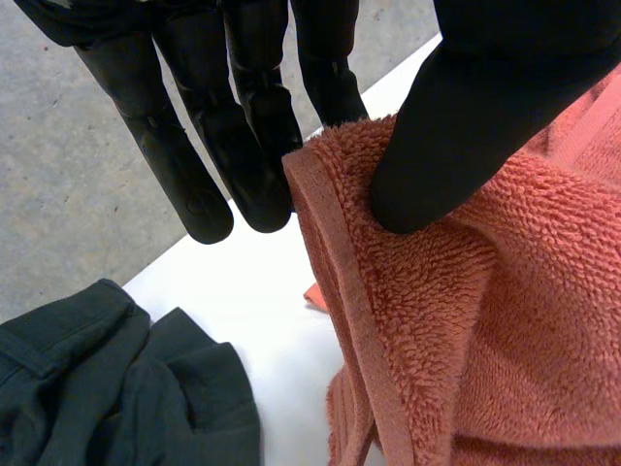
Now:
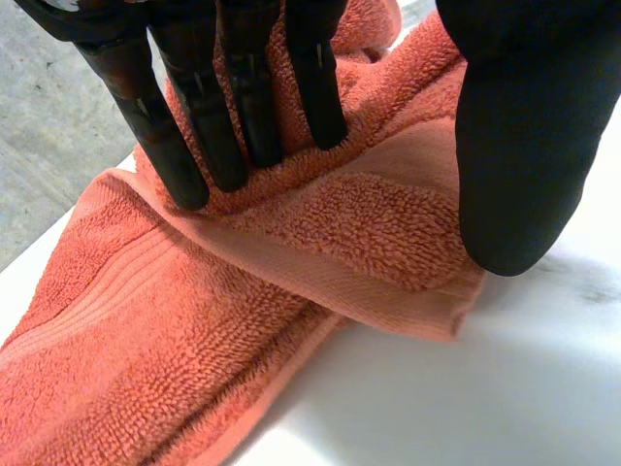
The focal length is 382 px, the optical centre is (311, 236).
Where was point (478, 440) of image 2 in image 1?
out of view
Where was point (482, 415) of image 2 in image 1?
out of view
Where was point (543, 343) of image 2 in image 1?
out of view
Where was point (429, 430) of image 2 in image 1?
out of view
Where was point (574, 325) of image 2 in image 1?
out of view
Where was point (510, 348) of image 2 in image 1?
out of view
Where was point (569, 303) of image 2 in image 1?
out of view
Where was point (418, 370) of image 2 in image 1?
out of view
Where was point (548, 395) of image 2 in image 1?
out of view
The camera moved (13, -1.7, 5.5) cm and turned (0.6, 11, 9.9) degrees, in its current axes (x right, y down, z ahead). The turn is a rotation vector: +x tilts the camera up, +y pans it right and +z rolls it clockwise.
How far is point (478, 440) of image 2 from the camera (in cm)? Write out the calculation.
In image 1: out of view, so can't triangulate
Depth ≈ 13.3 cm
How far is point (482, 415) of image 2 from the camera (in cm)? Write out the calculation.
In image 1: out of view, so can't triangulate
Depth ≈ 13.8 cm
